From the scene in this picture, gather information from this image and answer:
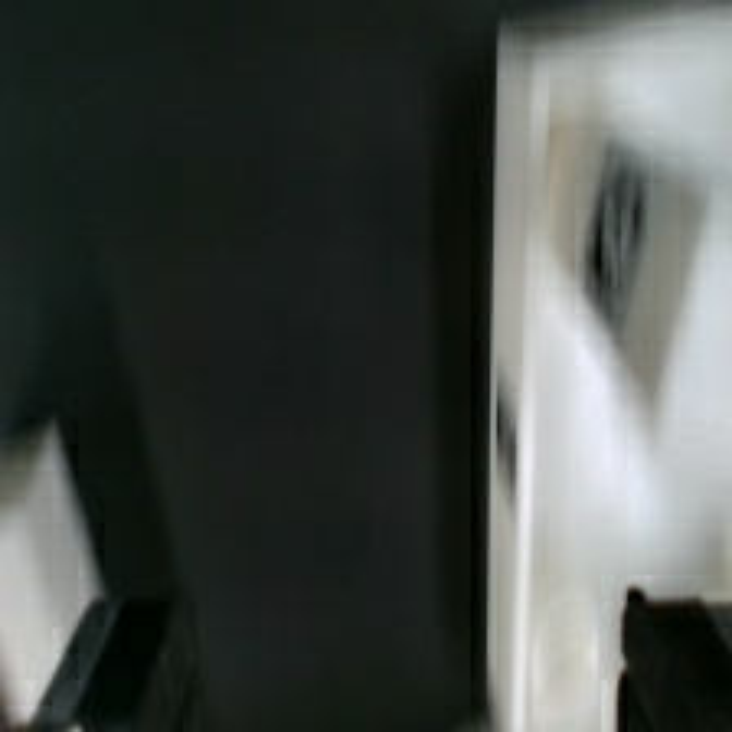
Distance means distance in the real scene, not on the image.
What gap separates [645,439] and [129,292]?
0.747 feet

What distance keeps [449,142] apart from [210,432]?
0.384 feet

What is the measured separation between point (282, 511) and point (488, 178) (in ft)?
0.386

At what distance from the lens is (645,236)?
17.6cm

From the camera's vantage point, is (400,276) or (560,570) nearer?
(400,276)

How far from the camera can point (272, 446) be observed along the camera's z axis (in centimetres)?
21.9

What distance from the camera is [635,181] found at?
0.182 metres

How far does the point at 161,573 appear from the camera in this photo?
0.736 feet

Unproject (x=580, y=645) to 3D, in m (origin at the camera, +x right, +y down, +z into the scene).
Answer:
(0.104, 0.080, 0.258)

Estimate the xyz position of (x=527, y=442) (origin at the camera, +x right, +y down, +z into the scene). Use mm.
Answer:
(63, 19, 210)

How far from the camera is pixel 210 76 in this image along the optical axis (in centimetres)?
18.3

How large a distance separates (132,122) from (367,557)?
0.140 meters

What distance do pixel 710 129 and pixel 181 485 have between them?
0.766 ft

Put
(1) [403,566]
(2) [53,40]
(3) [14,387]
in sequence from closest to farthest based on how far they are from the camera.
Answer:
(2) [53,40] → (3) [14,387] → (1) [403,566]

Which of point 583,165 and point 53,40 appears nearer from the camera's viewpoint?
point 53,40

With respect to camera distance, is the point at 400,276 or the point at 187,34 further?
the point at 400,276

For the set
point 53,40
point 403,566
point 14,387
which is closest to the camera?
point 53,40

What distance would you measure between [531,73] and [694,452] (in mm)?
140

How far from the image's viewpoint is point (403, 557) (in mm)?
241

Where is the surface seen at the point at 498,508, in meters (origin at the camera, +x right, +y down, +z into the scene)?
(0.057, 0.037, 0.232)

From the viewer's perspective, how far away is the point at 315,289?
0.675ft

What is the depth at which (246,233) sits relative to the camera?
0.648 feet

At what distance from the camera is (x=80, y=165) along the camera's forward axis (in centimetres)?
18.4
